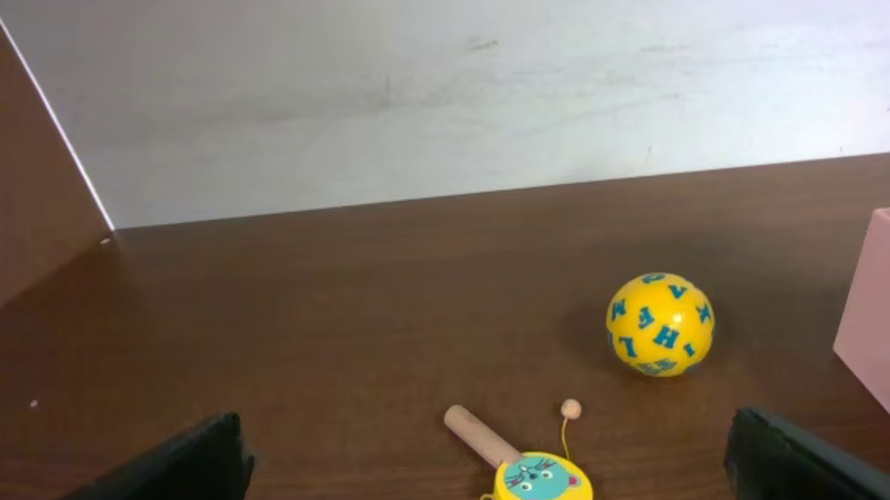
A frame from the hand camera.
how much distance between gripper fingers and the yellow ball near (658,320)
(Unit: millimeters) Digits only. 226
